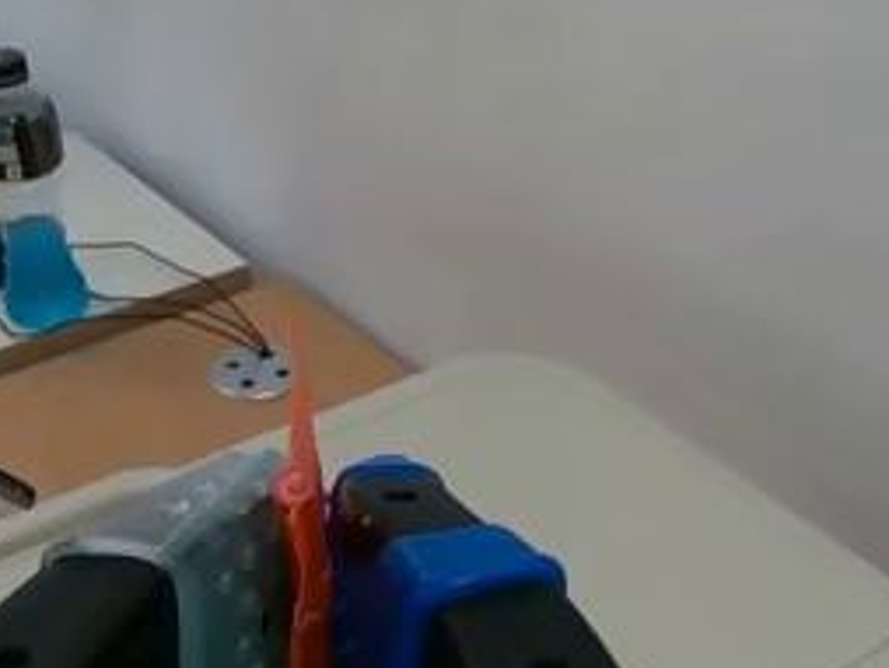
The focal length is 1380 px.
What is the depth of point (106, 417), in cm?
104.7
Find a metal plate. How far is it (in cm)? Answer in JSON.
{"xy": [246, 379], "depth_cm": 108.5}
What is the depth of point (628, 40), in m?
0.777
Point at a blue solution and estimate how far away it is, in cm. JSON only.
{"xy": [47, 292], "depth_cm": 112.7}
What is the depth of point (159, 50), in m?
1.249
